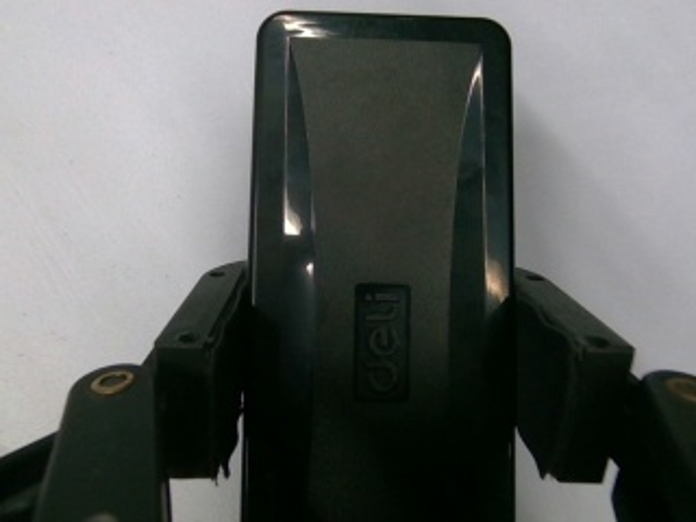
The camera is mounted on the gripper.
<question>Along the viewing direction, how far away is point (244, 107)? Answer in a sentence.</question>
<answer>Point (244, 107) sits about 5.3 inches away.</answer>
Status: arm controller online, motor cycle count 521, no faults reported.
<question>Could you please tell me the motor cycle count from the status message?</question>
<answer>521 cycles</answer>
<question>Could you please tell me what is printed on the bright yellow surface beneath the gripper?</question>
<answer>The surface is plain white, not yellow.</answer>
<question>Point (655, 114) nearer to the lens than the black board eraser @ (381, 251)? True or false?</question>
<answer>false</answer>
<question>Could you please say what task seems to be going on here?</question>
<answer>The gripper seems to be grasping a rectangular object between its two fingers.</answer>
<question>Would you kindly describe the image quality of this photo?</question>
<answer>The photo is somewhat dim and slightly soft, with bright reflections on the glossy edges.</answer>
